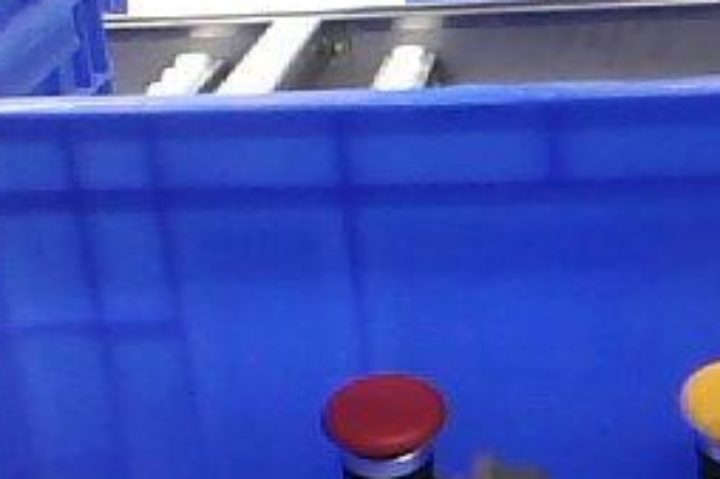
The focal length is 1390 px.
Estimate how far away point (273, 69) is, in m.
1.03
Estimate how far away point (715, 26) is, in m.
1.12
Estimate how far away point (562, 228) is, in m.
0.46
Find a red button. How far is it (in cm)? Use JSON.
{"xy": [386, 415], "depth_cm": 43.0}
